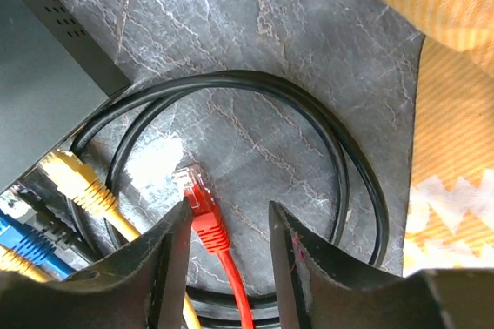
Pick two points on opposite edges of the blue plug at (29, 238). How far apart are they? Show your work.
True span ≈ 1.3 cm
Endpoints: (21, 254), (35, 229)
Apparent span = √((35 - 21)² + (254 - 229)²) = 29 px
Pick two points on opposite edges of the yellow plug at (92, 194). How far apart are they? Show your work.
True span ≈ 1.3 cm
Endpoints: (80, 205), (104, 185)
Apparent span = √((104 - 80)² + (205 - 185)²) = 31 px
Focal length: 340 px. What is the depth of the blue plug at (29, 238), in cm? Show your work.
Distance = focal length × true span / apparent span = 340 × 1.3 / 29 = 15.2 cm
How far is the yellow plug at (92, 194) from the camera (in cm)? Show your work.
Distance = focal length × true span / apparent span = 340 × 1.3 / 31 = 14.3 cm
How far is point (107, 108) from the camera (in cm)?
13.8
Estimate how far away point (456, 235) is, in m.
0.141
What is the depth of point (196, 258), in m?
0.173
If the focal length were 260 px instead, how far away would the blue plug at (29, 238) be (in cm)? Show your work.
Distance = focal length × true span / apparent span = 260 × 1.3 / 29 = 11.7 cm
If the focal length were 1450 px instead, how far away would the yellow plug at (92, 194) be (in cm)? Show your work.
Distance = focal length × true span / apparent span = 1450 × 1.3 / 31 = 60.8 cm
